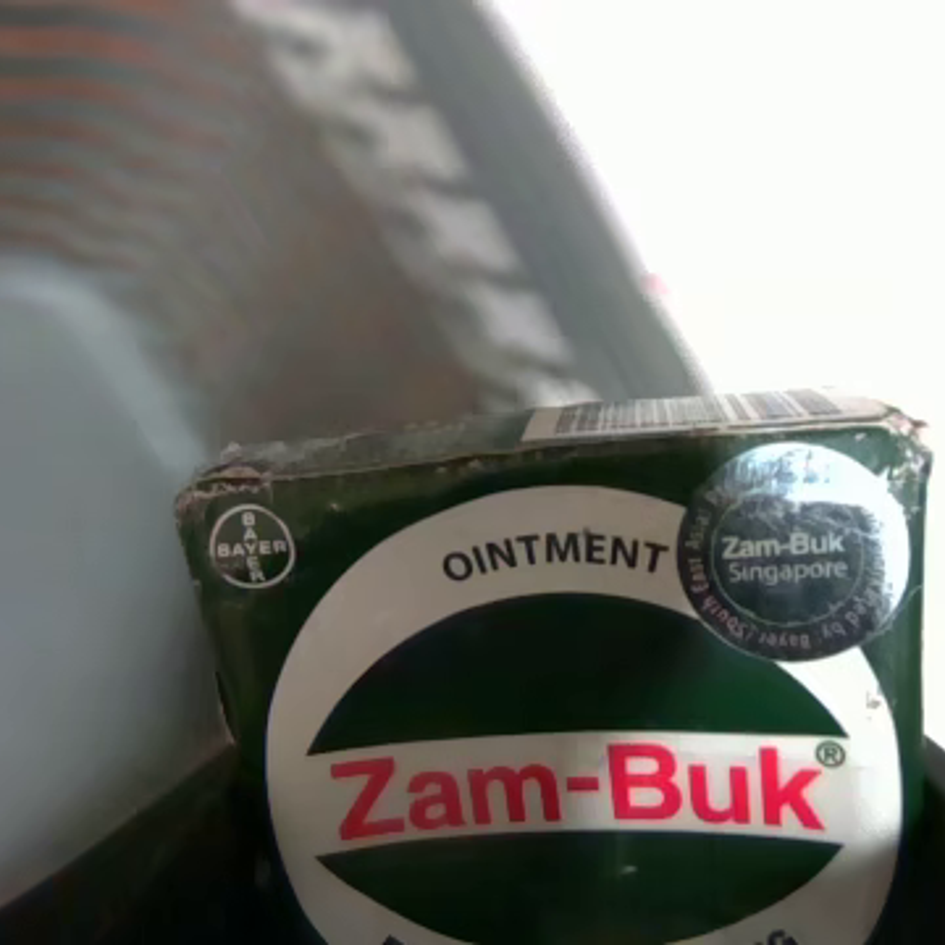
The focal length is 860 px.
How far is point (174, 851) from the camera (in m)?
0.069
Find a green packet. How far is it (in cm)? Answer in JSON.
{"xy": [560, 607], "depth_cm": 7.1}
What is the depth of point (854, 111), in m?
0.408
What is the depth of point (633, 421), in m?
0.074
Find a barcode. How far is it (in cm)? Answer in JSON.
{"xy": [652, 416], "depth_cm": 7.5}
